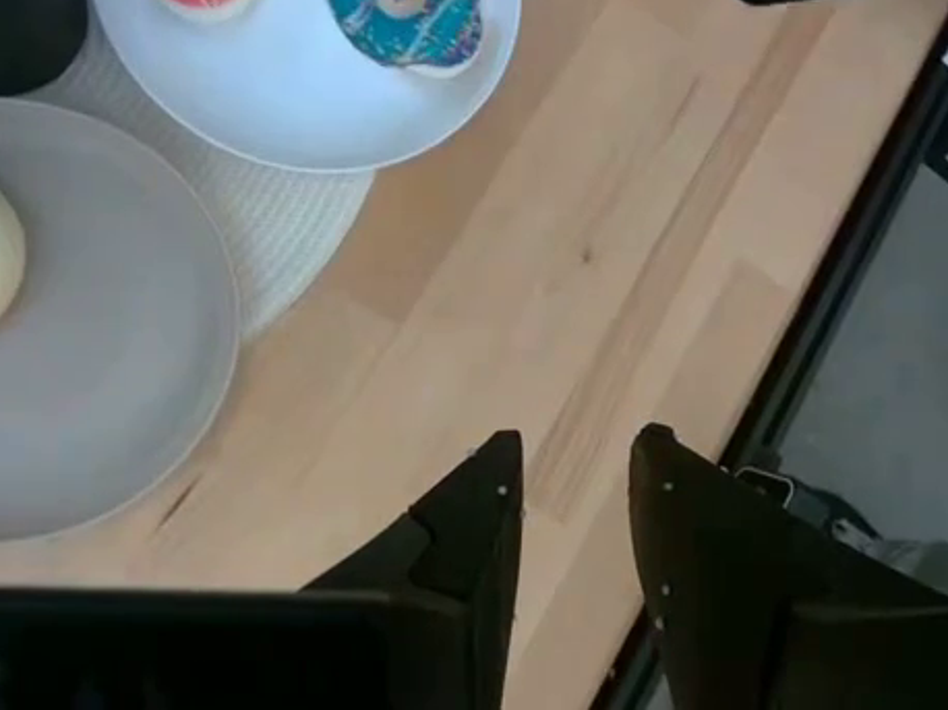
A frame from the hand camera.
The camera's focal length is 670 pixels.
The sideways direction that takes the gripper away from the sprinkled blue donut at (431, 36) is right.
The vertical direction in the image that takes the gripper away from the sprinkled blue donut at (431, 36) is down.
